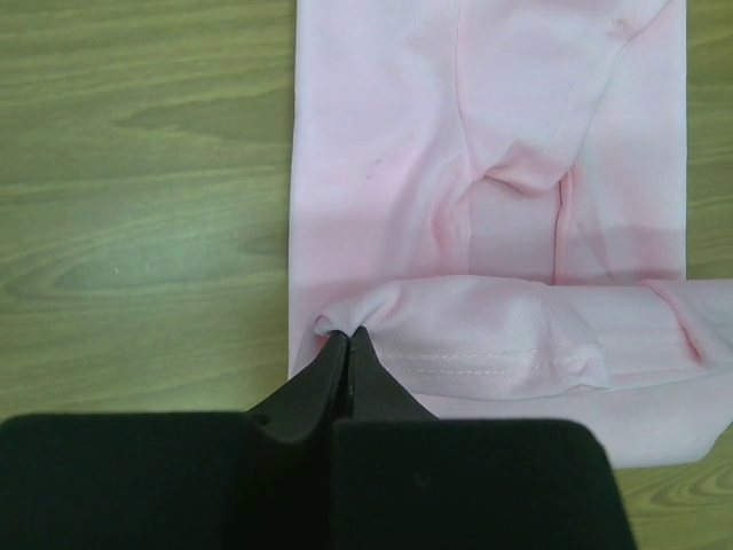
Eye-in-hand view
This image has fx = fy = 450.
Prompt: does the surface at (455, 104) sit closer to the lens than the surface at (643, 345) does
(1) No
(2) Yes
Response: 1

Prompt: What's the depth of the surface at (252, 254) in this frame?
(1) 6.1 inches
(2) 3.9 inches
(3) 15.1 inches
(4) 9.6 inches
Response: 4

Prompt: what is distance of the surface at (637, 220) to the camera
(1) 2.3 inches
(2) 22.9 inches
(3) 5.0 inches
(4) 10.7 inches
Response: 4

